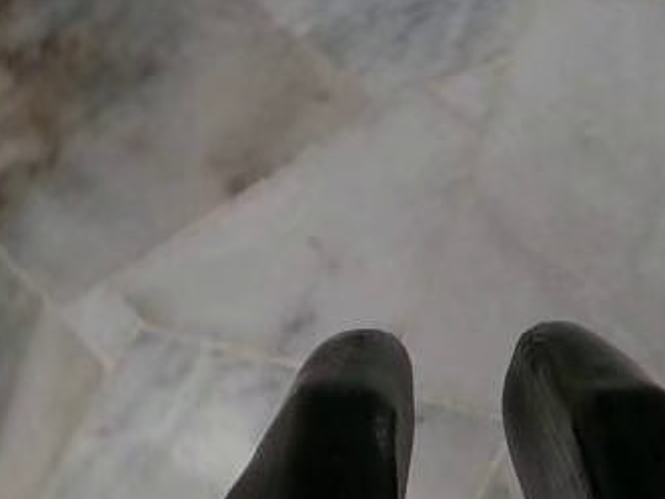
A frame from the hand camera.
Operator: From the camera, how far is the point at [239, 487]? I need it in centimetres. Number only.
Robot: 7.3
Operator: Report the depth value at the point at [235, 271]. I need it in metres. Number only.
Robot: 0.701
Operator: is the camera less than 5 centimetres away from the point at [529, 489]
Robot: no
